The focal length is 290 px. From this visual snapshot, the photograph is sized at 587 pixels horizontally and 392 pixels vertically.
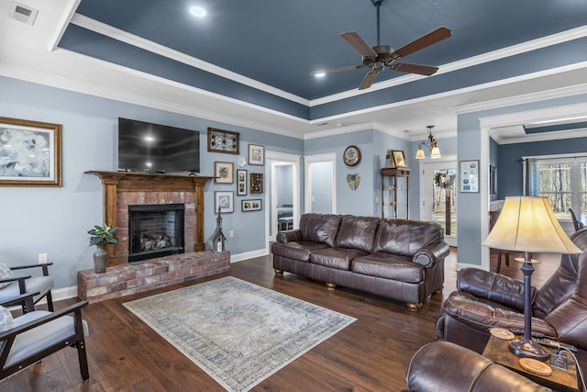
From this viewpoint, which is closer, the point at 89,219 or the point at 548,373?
the point at 548,373

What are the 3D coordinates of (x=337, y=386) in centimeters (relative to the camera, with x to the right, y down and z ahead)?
(30, 130, 200)

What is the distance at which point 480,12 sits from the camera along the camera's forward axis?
9.84ft

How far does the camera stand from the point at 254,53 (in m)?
3.88

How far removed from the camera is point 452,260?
220 inches

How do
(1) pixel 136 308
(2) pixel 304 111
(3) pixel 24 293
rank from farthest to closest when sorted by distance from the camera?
(2) pixel 304 111 → (1) pixel 136 308 → (3) pixel 24 293

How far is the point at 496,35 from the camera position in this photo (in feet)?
11.2

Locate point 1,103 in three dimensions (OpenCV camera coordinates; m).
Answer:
(-3.25, -1.03, 3.26)

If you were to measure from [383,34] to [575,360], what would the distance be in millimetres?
3372

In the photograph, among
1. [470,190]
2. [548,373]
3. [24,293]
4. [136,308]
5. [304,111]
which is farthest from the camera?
[304,111]

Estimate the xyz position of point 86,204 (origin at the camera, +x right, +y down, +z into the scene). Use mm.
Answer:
(-2716, 108, 3850)

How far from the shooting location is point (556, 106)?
4.00 metres

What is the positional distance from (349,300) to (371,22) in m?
3.19

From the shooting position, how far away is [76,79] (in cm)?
363

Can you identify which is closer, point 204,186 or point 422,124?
point 204,186

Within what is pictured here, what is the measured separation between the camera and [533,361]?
51.2 inches

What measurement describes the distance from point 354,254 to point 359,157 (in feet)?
9.21

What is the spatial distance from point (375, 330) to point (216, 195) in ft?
11.6

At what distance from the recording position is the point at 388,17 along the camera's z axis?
10.2ft

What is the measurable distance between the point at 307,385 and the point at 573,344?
152 cm

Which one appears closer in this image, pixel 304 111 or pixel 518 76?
pixel 518 76

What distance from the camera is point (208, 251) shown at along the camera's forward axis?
494 centimetres

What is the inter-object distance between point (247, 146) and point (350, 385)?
4592 millimetres
